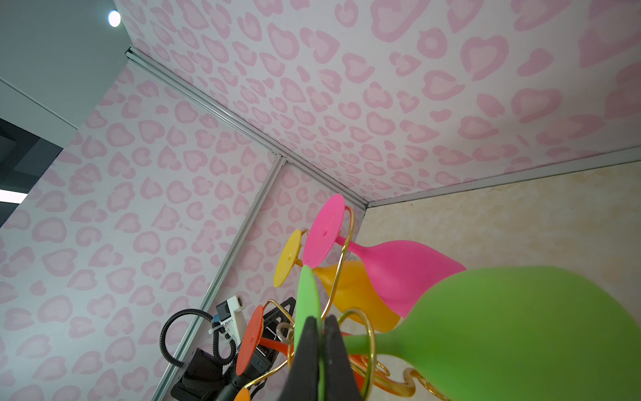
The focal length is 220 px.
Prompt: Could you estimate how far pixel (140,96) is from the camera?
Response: That's 72.5 centimeters.

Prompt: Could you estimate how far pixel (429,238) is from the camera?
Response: That's 55.7 centimeters.

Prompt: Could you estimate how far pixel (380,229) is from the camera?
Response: That's 76.0 centimeters.

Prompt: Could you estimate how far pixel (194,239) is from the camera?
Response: That's 74.6 centimeters.

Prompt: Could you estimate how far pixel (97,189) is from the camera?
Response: That's 66.7 centimeters.

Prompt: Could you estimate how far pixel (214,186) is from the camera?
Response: That's 78.1 centimeters.

